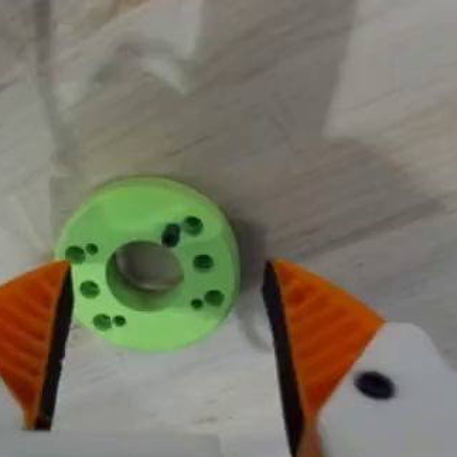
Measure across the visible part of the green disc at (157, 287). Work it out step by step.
True size ≈ 8.8 cm
Edges: (123, 180), (177, 347)
Size in pixels = √((177 - 123)² + (347 - 180)²) = 176 px
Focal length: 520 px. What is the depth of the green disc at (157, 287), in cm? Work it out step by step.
Depth = focal length × true size / size in pixels = 520 × 8.8 / 176 = 26.0 cm
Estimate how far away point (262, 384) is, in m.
0.287
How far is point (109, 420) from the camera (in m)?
0.312
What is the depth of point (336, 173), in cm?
23.5
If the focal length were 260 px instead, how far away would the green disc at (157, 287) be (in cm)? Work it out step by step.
Depth = focal length × true size / size in pixels = 260 × 8.8 / 176 = 13.0 cm
